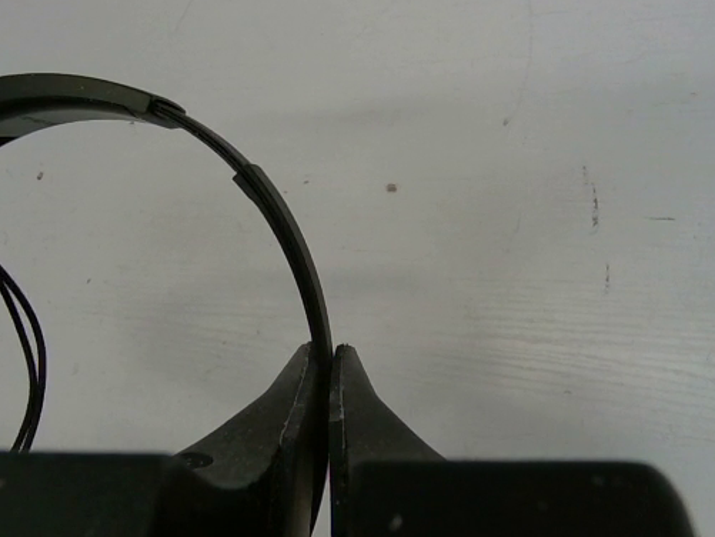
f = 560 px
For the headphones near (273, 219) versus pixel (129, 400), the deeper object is pixel (129, 400).
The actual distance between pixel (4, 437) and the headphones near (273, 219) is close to 38.5 cm.
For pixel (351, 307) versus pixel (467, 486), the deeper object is pixel (351, 307).
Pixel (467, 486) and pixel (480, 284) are 27.9 cm apart.
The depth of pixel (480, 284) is 30.4 cm.
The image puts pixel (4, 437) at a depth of 39.7 cm.
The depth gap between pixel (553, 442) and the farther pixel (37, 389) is 11.5 cm.
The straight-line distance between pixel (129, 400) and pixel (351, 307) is 16.8 cm.
